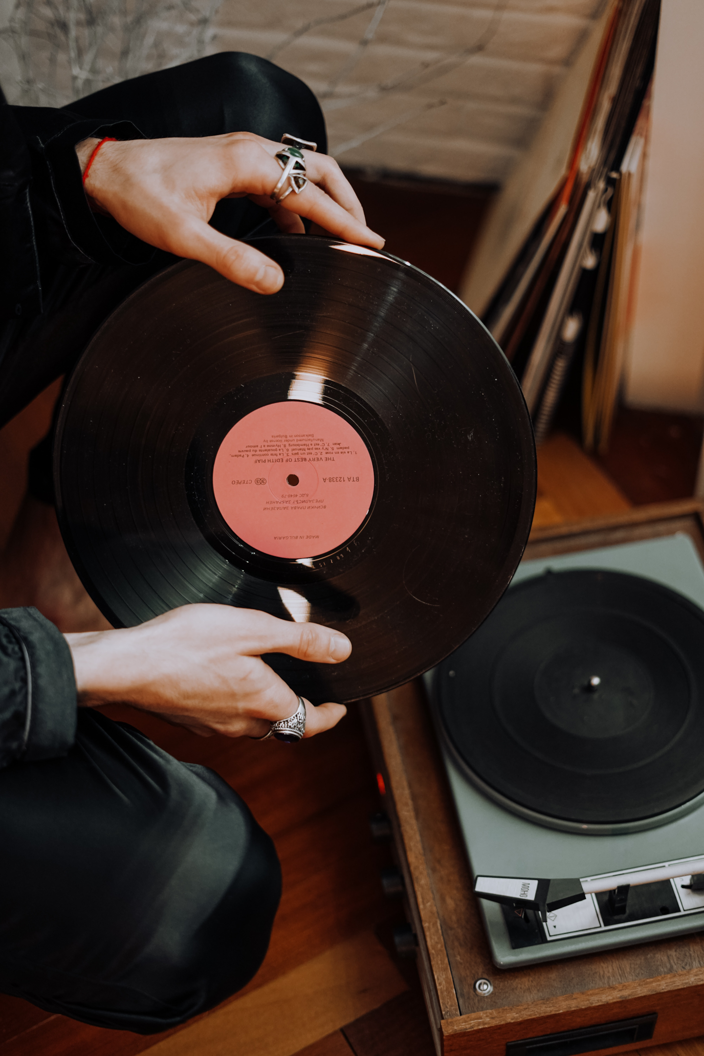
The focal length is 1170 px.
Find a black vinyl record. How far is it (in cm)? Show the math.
Position in the image: (300, 459)
Endpoints: (63, 405), (532, 510)
Apparent span = √((532 - 63)² + (510 - 405)²) = 481 px
True span ≈ 30.0 cm
Distance from the camera = focal length · true span / apparent span = 1170 · 30.0 / 481 = 73.0 cm
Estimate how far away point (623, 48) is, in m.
0.94
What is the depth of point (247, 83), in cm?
82.9
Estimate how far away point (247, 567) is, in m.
0.75
